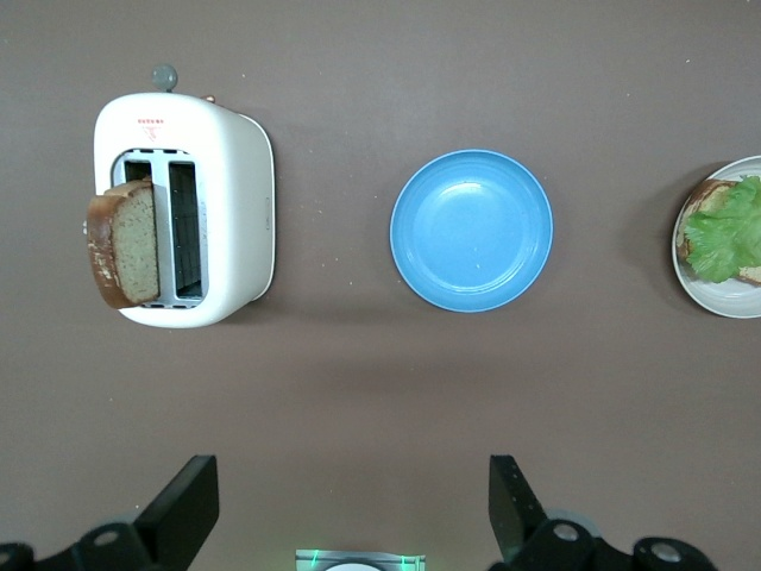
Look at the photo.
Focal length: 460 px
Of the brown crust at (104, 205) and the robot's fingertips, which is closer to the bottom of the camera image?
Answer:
The robot's fingertips are closer to the bottom edge than the brown crust at (104, 205).
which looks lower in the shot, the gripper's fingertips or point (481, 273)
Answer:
In the shot, the gripper's fingertips appear lower than point (481, 273).
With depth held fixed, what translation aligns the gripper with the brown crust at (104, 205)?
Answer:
Approximately 0.216 meters left and 0.113 meters up.
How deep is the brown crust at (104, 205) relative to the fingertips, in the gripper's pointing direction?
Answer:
0.215 meters or so.
